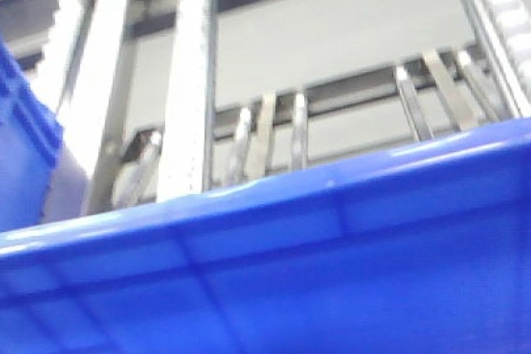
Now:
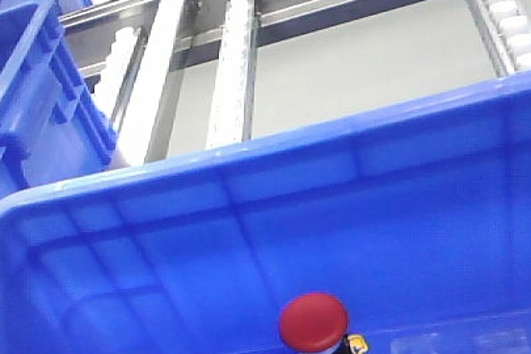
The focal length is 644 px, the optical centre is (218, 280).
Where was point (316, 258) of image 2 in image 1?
[294, 315]
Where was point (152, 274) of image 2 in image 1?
[102, 334]
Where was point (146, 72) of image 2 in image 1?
[93, 52]
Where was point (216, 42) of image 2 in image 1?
[172, 12]
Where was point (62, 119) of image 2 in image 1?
out of view
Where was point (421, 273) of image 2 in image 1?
[415, 326]
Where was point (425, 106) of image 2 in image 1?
[426, 155]
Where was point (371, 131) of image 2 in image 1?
[360, 185]
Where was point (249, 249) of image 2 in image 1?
[216, 308]
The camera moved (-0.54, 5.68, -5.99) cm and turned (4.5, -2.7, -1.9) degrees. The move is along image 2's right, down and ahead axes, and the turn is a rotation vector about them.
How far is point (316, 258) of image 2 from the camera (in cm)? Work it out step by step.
Match in image 1: (294, 315)
Lens distortion: small
With the camera's turn undone = (294, 315) rotated by (-4.5, 2.7, 1.9) degrees = (324, 370)
Shift in y = 370 - 258 = 112 px
Pixels from centre = 370 - 280 = 90 px
Depth = (focal length * move down - pixels from centre * move ahead) / shift = (644 * 5.68 - 90 * (-5.99)) / 112 = (3657.92 - (-539.1)) / 112 = 4197.02 / 112 = 37.5 cm
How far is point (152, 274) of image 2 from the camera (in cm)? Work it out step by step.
Match in image 1: (102, 334)
Lens distortion: small
With the camera's turn undone = (102, 334) rotated by (-4.5, 2.7, 1.9) degrees = (130, 381)
Shift in y = 381 - 274 = 107 px
Pixels from centre = 381 - 280 = 101 px
Depth = (focal length * move down - pixels from centre * move ahead) / shift = (644 * 5.68 - 101 * (-5.99)) / 107 = (3657.92 - (-604.99)) / 107 = 4262.91 / 107 = 39.8 cm
